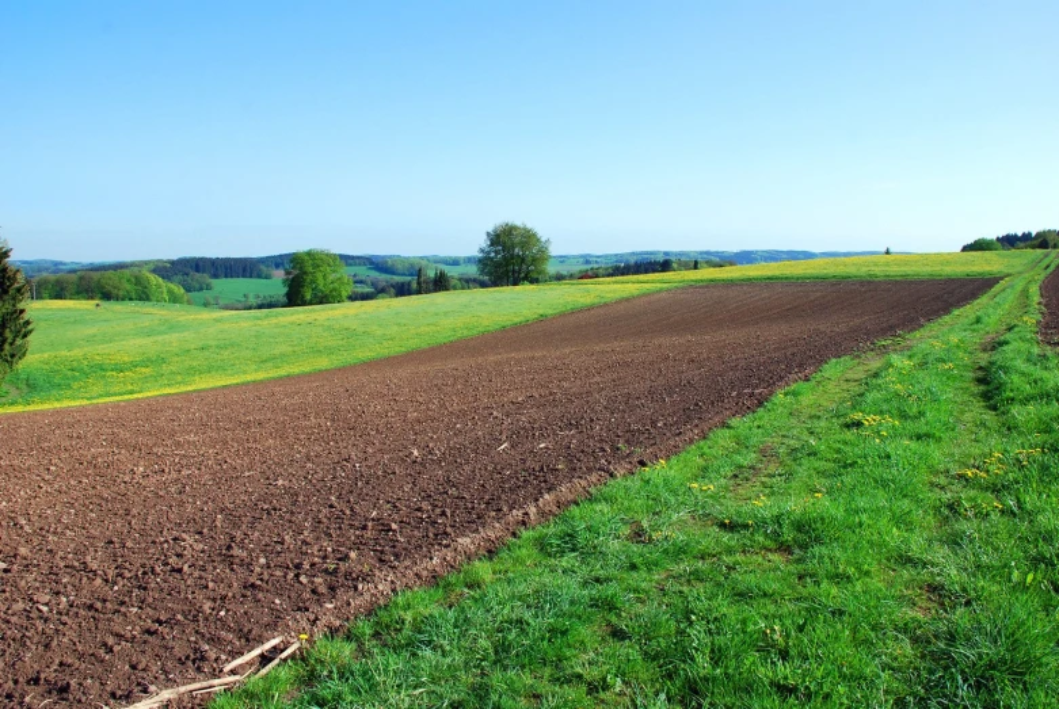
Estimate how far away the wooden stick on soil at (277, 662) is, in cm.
459.8
